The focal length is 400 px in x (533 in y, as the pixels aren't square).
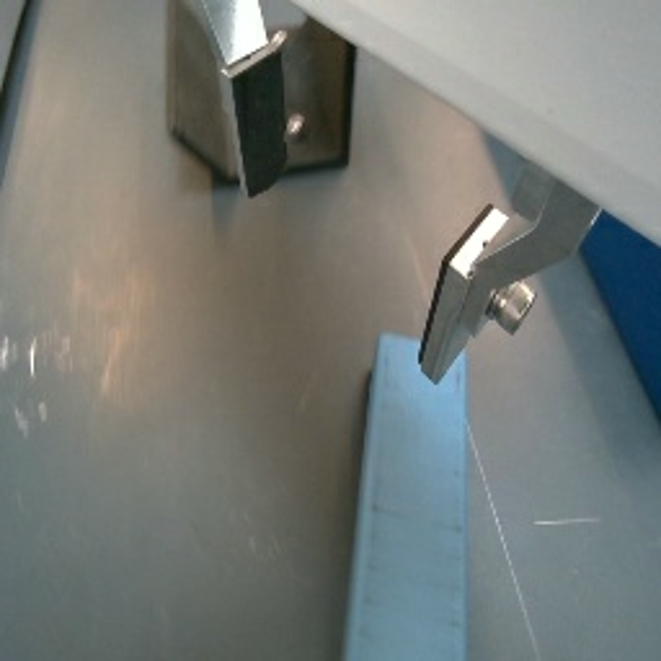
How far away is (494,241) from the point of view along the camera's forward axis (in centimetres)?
10.8

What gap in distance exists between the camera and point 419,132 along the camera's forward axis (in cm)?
27.7

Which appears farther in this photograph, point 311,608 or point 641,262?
point 641,262

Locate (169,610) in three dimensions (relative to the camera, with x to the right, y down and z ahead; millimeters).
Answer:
(-61, 84, 160)

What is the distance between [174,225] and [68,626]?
15.8cm

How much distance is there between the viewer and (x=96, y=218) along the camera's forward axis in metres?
0.241

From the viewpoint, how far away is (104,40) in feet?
1.030

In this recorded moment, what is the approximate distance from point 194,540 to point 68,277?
136 mm

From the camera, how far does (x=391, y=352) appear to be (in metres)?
0.179

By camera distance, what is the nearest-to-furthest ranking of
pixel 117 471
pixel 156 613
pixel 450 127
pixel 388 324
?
1. pixel 156 613
2. pixel 117 471
3. pixel 388 324
4. pixel 450 127

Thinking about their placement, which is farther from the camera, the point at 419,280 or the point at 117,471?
the point at 419,280

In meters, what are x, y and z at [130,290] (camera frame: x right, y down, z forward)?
(-0.106, -0.016, 0.220)

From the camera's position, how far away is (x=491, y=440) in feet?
0.625

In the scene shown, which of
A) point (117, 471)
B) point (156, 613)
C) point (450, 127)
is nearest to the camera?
point (156, 613)

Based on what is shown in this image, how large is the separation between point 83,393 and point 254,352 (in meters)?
0.084

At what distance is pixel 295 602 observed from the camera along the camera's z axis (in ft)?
0.531

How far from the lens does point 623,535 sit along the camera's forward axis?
0.175m

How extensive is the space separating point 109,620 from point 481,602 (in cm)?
14.9

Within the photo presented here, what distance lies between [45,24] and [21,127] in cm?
9.5

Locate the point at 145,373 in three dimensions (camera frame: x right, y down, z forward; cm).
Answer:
(-8.9, 1.6, 20.1)

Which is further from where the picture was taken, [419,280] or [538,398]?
[419,280]

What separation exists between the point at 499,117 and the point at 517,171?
0.746ft

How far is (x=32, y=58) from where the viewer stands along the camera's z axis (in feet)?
0.992
